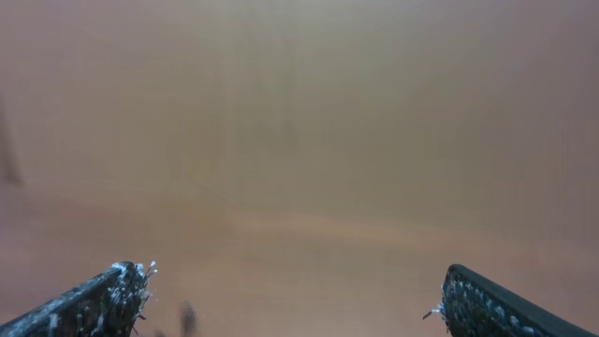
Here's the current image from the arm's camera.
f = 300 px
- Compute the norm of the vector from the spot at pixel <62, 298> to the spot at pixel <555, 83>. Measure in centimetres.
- They're about 68.8 cm apart.
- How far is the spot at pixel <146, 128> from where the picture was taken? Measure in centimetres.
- I'd say 71.5 cm.
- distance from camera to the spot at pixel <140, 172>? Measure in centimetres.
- The camera is 75.6 cm from the spot at pixel <140, 172>.
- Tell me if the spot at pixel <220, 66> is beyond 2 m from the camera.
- no
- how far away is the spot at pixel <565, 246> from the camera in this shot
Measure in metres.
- 0.522 m.
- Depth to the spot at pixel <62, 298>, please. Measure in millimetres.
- It's 67 mm away.
